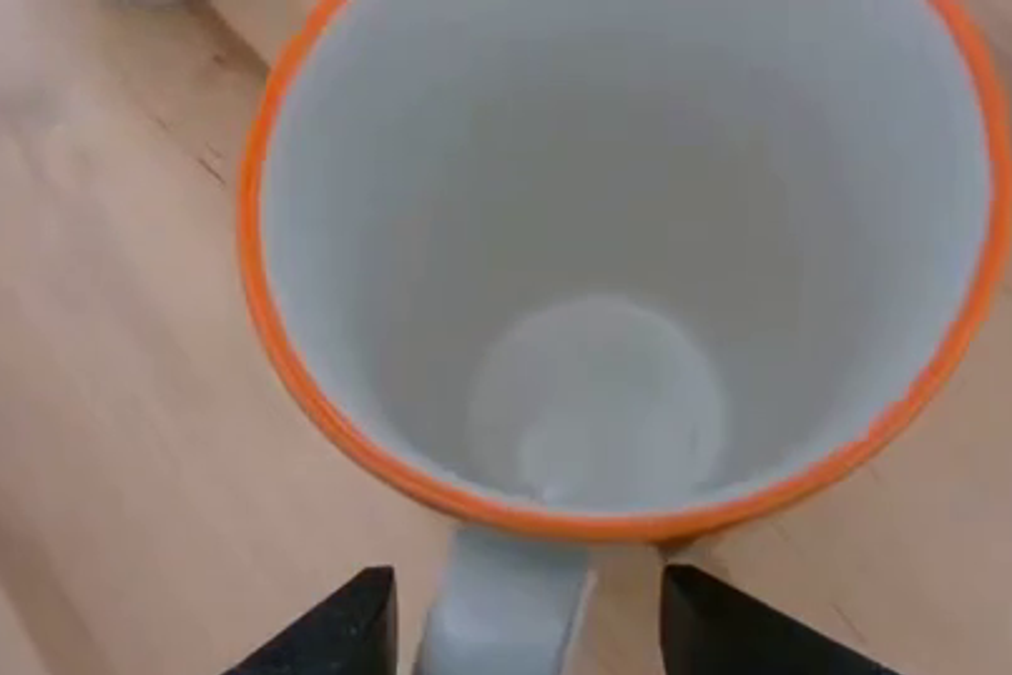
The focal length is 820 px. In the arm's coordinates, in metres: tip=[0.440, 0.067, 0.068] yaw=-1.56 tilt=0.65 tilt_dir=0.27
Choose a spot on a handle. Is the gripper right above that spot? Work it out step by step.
Handle: pixel (508, 611)
Going straight down, the gripper lands at: (536, 594)
Offset right in the image ≈ -0.002 m
Offset up in the image ≈ -0.003 m
Image right, in the arm's axes = (cos(yaw), sin(yaw)) = (cos(-1.56), sin(-1.56)) = (0.011, -1.000)
Image up, in the arm's axes = (-sin(yaw), cos(yaw)) = (1.000, 0.011)
Move = offset right × image right + offset up × image up = -0.002 × (0.011, -1.000) + (-0.003) × (1.000, 0.011) = (-0.003, 0.002) m
Target = tip + move = (0.440, 0.067) + (-0.003, 0.002) = (0.437, 0.069) m
Distance to move = √((-0.003)² + 0.002²) = 0.004 m
Lined up (within 0.02 m)? 0.004 < 0.02, so yes
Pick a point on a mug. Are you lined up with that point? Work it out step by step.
Mug: pixel (626, 217)
Going straight down, the gripper lands at: (536, 594)
Offset right in the image ≈ 0.014 m
Offset up in the image ≈ 0.059 m
Image right, in the arm's axes = (cos(yaw), sin(yaw)) = (cos(-1.56), sin(-1.56)) = (0.011, -1.000)
Image up, in the arm's axes = (-sin(yaw), cos(yaw)) = (1.000, 0.011)
Move = offset right × image right + offset up × image up = 0.014 × (0.011, -1.000) + 0.059 × (1.000, 0.011) = (0.059, -0.013) m
Target = tip + move = (0.440, 0.067) + (0.059, -0.013) = (0.499, 0.054) m
Distance to move = √(0.059² + (-0.013)²) = 0.060 m
Lined up (within 0.02 m)? 0.060 ≥ 0.02, so no
